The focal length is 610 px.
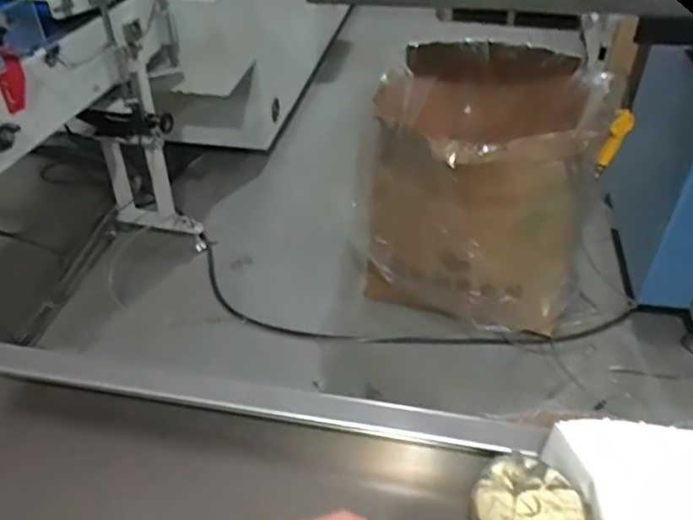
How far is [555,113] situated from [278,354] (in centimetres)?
113.5

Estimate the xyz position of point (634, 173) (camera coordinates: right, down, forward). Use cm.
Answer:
(99.2, -29.8, 208.7)

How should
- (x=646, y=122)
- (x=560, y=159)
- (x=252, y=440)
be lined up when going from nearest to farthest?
1. (x=252, y=440)
2. (x=560, y=159)
3. (x=646, y=122)

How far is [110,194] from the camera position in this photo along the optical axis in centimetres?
240.7

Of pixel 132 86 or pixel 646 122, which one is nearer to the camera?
pixel 132 86

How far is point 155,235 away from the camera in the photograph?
2.17 metres

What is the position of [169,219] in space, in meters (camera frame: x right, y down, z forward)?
(-0.634, -0.143, 2.170)

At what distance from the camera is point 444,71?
6.329ft

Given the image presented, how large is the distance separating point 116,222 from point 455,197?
137.4 centimetres

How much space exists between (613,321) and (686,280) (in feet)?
0.85

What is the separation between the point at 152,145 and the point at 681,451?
1.87 m

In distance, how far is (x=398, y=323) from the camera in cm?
191.3

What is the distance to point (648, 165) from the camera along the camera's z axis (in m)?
2.04

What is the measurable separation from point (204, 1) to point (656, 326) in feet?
5.89

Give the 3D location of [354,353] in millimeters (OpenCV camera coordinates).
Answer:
(23, 283, 1836)

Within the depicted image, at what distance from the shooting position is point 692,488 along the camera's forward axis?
0.42 metres

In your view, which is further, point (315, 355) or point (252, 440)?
point (315, 355)

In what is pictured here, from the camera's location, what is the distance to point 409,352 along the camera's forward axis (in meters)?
1.79

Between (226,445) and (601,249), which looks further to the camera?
(601,249)

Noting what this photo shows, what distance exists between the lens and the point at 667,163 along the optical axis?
6.518 ft

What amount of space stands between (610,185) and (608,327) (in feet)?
1.83

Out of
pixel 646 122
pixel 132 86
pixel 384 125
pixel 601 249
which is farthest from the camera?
pixel 601 249

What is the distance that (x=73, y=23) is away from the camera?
5.105ft
